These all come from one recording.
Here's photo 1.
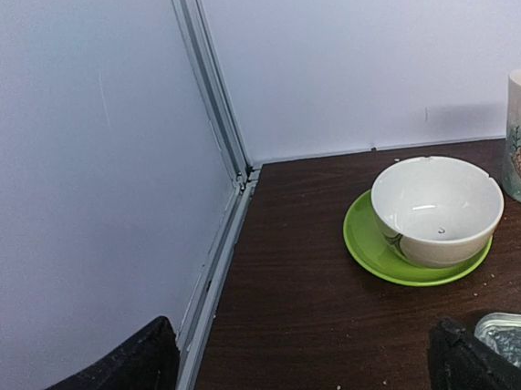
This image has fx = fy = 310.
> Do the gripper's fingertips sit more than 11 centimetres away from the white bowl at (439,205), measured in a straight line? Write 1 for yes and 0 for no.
1
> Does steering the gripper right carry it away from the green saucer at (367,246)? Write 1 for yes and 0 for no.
0
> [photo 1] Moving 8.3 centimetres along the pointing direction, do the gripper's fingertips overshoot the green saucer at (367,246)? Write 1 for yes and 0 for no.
0
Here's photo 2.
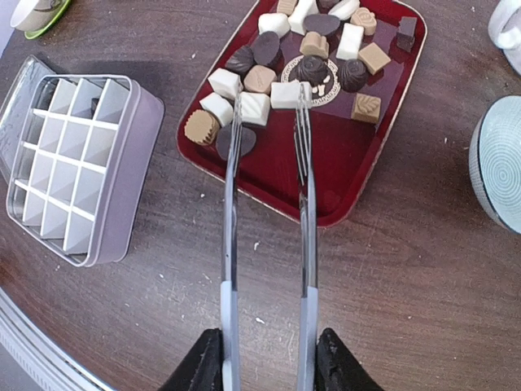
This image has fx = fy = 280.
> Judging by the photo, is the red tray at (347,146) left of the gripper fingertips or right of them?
Right.
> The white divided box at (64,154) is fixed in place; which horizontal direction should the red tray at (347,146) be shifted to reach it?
Left.
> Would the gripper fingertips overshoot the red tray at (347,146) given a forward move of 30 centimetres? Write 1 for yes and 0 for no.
1
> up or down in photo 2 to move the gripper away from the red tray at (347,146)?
Down.
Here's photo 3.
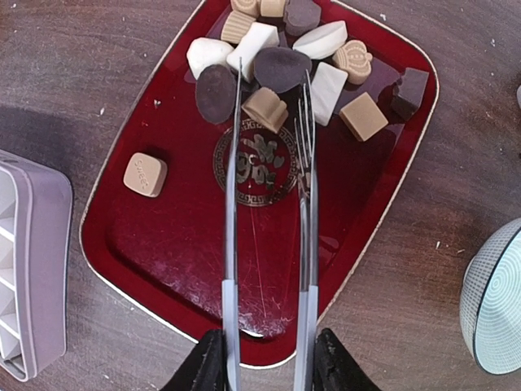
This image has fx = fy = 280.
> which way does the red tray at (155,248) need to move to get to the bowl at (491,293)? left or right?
Right.
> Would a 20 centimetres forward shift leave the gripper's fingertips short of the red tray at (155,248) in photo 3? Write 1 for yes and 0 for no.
0
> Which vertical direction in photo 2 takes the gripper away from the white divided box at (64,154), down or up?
Down.
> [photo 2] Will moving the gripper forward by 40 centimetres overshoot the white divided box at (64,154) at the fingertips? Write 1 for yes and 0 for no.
1
